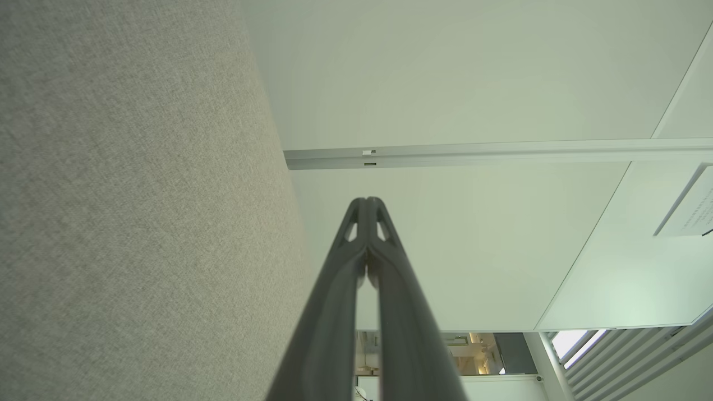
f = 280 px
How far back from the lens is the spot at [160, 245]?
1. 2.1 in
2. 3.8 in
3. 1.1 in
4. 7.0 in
4.
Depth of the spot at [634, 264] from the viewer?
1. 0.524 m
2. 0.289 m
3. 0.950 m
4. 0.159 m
3.
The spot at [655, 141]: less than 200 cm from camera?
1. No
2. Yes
2.
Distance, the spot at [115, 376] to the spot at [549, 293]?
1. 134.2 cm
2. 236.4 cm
1.
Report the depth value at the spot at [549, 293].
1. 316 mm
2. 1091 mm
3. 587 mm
2.
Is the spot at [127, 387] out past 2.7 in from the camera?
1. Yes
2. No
1.
